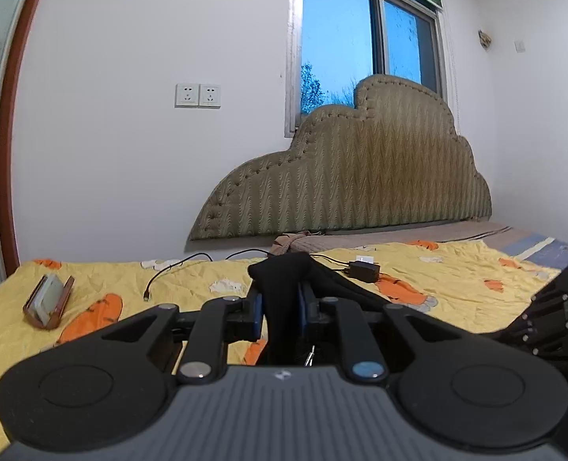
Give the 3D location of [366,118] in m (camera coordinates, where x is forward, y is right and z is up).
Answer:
(1.287, 0.391, 0.528)

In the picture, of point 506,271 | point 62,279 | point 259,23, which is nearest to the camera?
point 62,279

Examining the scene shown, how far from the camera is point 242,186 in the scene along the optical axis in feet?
3.676

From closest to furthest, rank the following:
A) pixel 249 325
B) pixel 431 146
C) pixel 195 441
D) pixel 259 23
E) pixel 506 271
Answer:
pixel 195 441 → pixel 249 325 → pixel 506 271 → pixel 259 23 → pixel 431 146

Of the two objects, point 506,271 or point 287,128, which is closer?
point 506,271

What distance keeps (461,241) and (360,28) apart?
1.216m

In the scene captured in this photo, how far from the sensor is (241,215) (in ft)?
3.729

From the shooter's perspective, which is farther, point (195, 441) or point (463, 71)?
point (463, 71)

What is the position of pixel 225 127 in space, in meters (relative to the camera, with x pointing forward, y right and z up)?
(1.095, -0.233, 0.406)

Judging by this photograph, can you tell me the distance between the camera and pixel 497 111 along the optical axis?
180.7cm

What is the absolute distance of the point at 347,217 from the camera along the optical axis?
1.347 metres

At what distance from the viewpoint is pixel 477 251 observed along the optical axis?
3.025 feet

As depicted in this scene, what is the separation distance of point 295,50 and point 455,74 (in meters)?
1.258

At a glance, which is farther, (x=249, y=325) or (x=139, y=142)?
(x=139, y=142)

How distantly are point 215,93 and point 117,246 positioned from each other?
715 mm

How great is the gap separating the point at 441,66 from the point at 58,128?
215.4 centimetres

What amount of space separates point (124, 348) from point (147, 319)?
2.3cm

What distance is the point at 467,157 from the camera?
66.70 inches

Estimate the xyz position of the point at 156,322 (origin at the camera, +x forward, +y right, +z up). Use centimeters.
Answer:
(8.4, -4.0, -3.0)

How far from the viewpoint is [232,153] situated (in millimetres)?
1126

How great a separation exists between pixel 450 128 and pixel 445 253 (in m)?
1.106

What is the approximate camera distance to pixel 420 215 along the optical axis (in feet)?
5.160

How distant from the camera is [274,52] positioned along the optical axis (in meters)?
1.104
